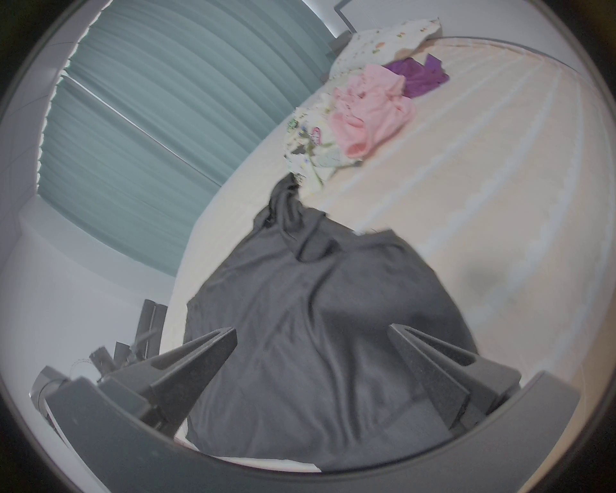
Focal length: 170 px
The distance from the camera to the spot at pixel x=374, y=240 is 0.14 metres.
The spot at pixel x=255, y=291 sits 0.26 metres from the camera.
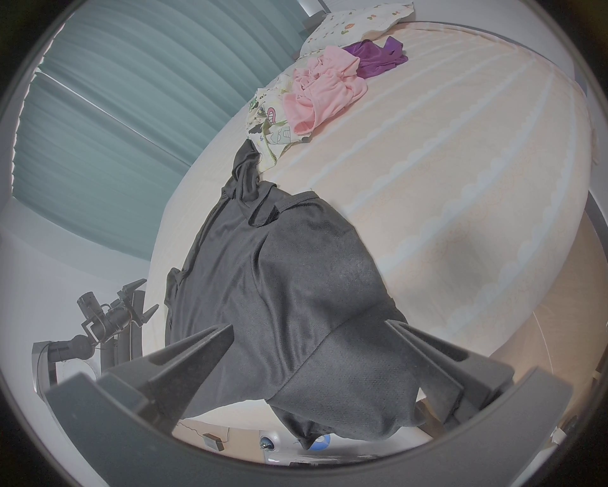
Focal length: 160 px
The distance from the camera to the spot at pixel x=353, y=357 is 0.12 metres.
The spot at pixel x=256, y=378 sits 0.16 metres from the camera.
